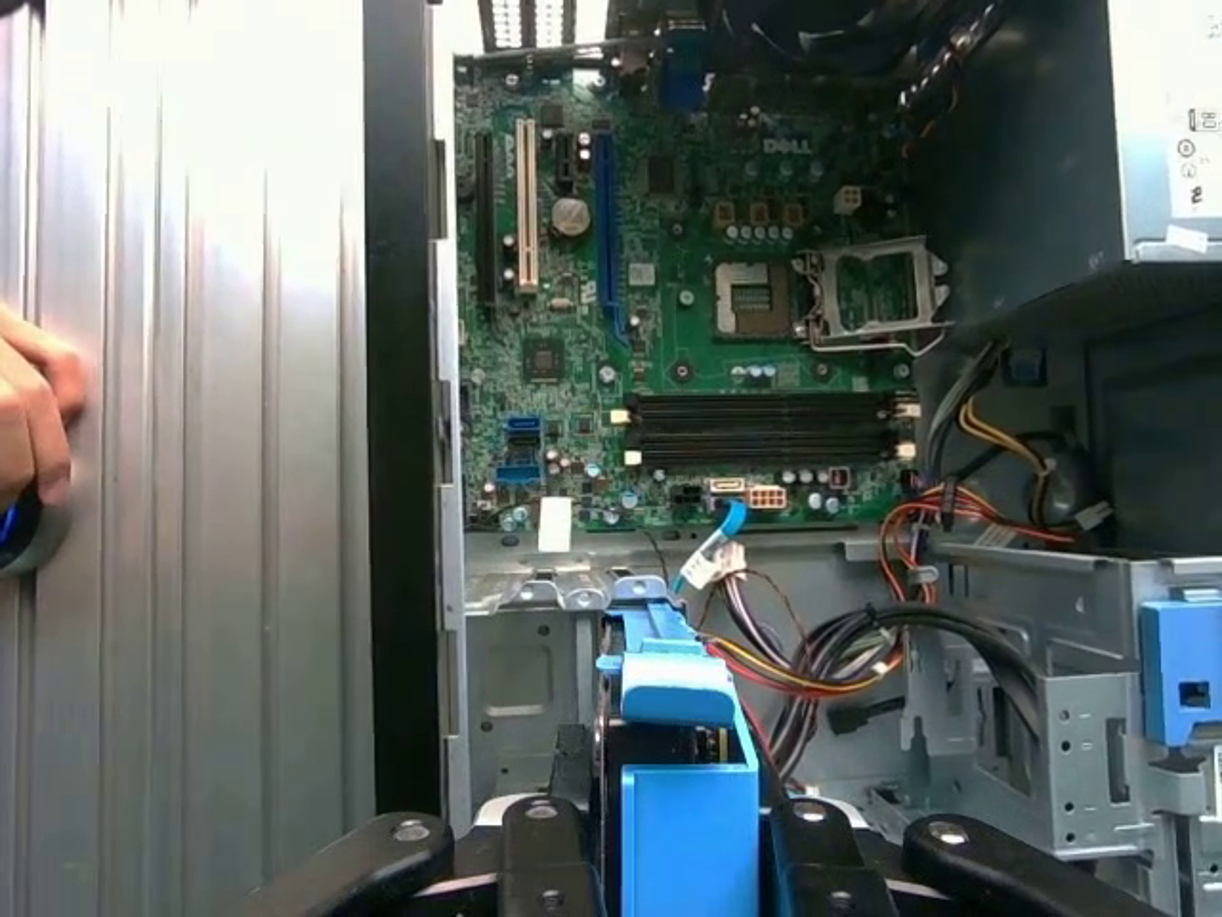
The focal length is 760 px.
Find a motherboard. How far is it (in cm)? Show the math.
Pixel: (701, 295)
Endpoints: (700, 111), (700, 522)
Apparent span = 522 - 111 = 411 px
Actual span ≈ 22.1 cm
Depth = focal length × actual span / apparent span = 760 × 22.1 / 411 = 40.9 cm
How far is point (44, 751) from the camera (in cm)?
38.0
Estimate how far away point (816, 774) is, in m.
0.408
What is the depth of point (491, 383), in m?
0.390
